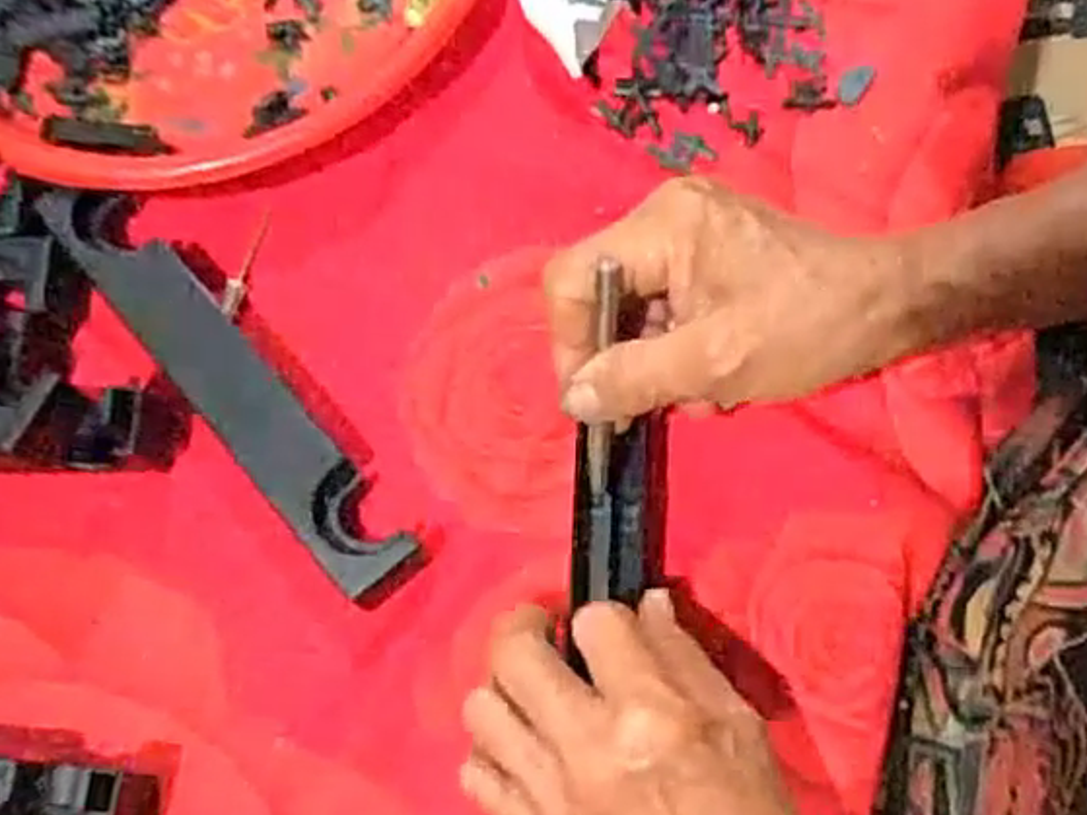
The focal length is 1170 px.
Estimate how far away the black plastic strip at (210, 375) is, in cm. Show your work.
Endpoints: (71, 191), (393, 591)
Physical size ≈ 18.2 cm
Size in the image = sqrt((393 - 71)^2 + (591 - 191)^2) = 514 px
Depth = focal length * physical size / size in the image = 1170 * 18.2 / 514 = 41.4 cm
